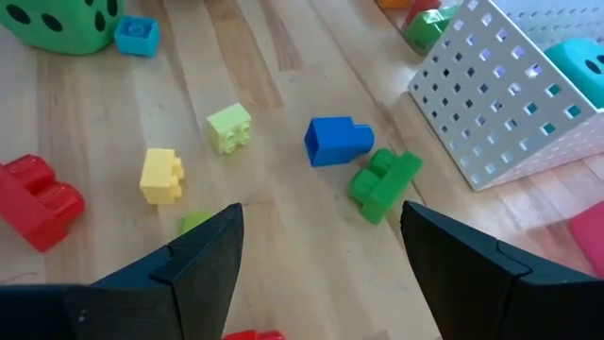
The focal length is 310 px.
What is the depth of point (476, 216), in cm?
28.9
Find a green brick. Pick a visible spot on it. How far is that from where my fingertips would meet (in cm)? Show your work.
Where the fingertips would meet: pixel (331, 220), depth ≈ 10.9 cm
Green brick: pixel (378, 184), depth ≈ 24.9 cm
Ahead = object depth − fingertip depth = 24.9 − 10.9 = 14.0 cm
Right of the fingertips ≈ 5.2 cm
Down from the fingertips ≈ -0.5 cm
Straight-line distance = √(ahead² + right² + down²) = √(14.0² + 5.2² + (-0.5)²) = 14.9 cm
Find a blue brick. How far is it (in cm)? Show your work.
Pixel: (338, 141)
Edge pixels: (305, 143), (372, 136)
Size in the image = √((372 − 305)² + (143 − 136)²) = 67 px
True size ≈ 6.2 cm
Distance = focal length × true size ÷ size in the image = 310 × 6.2 ÷ 67 = 28.7 cm
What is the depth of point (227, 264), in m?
0.087
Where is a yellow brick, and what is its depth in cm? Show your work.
Pixel: (162, 175)
Edge pixels: (161, 149), (161, 203)
Size in the image = 203 − 149 = 54 px
True size ≈ 4.1 cm
Distance = focal length × true size ÷ size in the image = 310 × 4.1 ÷ 54 = 23.5 cm
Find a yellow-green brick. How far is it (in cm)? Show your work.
Pixel: (229, 122)
Edge pixels: (209, 139), (250, 119)
Size in the image = √((250 − 209)² + (139 − 119)²) = 46 px
True size ≈ 3.9 cm
Distance = focal length × true size ÷ size in the image = 310 × 3.9 ÷ 46 = 26.3 cm
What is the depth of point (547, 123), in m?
0.226
